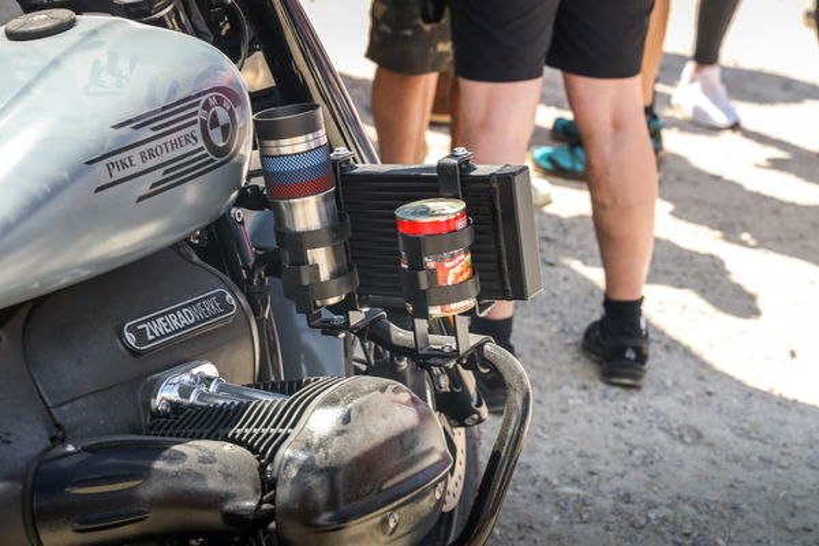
Quick one: depth of the black sneaker @ (617, 355)? A rough figure will do.
12 feet
teleop here, will the black sneaker @ (617, 355) fit between the pads at 1 foot open?
Yes
What depth does the camera see the black holder clamp @ (433, 291) at? A rough figure will do.
7 feet
If I drew a straight line from the black holder clamp @ (433, 291) to the black sneaker @ (617, 355), how long would it be? A rough figure will do.
5 feet
